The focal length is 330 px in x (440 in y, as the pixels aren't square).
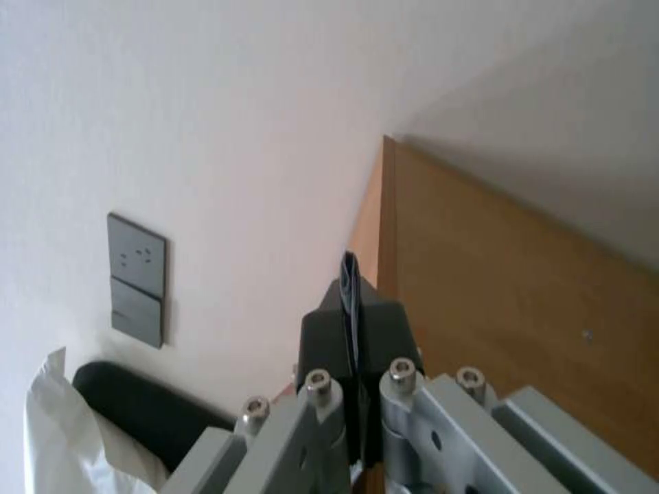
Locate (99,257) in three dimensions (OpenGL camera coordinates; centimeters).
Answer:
(-35.4, -0.9, -50.6)

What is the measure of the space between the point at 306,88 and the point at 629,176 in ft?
1.110

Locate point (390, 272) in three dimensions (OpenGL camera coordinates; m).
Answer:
(0.035, -0.010, -0.197)

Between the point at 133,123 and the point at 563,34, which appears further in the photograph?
the point at 133,123

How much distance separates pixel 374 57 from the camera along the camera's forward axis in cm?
33.1

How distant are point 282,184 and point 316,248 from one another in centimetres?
7.7

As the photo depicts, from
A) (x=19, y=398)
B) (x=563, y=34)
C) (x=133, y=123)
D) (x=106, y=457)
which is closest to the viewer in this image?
(x=563, y=34)

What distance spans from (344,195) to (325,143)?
0.170 ft

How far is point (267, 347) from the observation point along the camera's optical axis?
0.524 meters

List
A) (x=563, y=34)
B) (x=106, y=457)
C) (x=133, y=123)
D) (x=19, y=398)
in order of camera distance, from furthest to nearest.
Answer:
(x=19, y=398), (x=106, y=457), (x=133, y=123), (x=563, y=34)

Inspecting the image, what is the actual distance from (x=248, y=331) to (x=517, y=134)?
40.7 cm

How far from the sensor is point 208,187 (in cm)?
42.4

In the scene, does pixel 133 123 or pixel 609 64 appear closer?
pixel 609 64

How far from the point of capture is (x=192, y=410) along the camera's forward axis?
0.601m

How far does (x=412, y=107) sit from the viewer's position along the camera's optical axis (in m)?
0.344

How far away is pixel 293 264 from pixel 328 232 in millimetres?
64

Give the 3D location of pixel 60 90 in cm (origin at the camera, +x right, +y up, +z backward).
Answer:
(-33.1, 14.7, -40.3)

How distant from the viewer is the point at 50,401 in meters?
0.533

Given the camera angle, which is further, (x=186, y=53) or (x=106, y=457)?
(x=106, y=457)

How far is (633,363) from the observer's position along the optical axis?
0.227 m

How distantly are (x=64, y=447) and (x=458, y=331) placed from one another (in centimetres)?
64.3

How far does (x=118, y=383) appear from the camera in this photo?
0.593m

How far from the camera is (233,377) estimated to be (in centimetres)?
56.7
